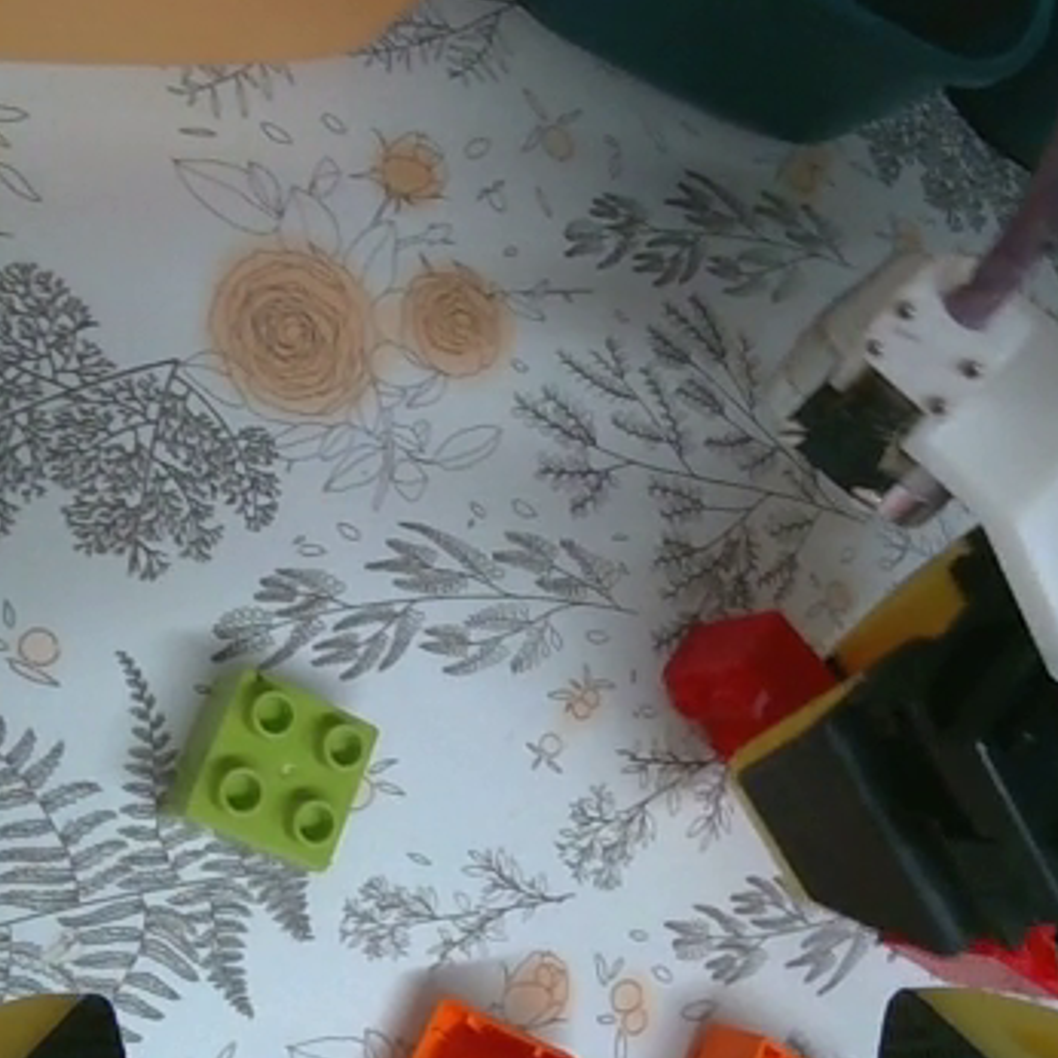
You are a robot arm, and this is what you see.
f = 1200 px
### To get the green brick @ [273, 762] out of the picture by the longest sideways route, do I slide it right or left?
Right.

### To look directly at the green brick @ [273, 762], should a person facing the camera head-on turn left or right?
Right.

